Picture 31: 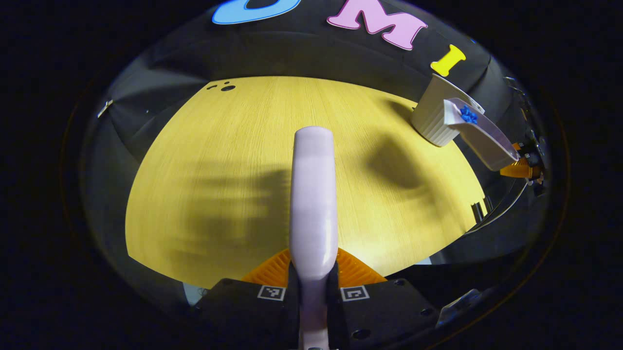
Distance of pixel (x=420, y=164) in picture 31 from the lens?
30.5 cm
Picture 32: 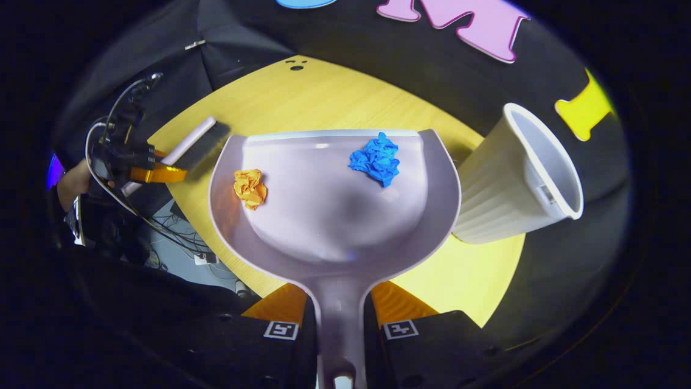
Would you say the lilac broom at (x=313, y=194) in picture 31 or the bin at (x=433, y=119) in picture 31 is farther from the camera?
the bin
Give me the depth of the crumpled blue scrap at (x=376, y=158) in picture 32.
17.1 cm
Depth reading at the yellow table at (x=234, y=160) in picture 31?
22.7 cm
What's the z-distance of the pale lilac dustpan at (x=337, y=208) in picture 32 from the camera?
16.7 cm
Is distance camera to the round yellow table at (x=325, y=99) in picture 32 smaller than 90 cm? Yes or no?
yes
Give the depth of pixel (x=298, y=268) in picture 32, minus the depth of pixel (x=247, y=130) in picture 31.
-13.6 cm
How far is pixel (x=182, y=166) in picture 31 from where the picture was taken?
20.0 cm
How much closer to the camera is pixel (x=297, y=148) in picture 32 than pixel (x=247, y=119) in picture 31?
10.7 cm
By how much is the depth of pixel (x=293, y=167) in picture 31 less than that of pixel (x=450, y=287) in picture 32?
14.0 cm
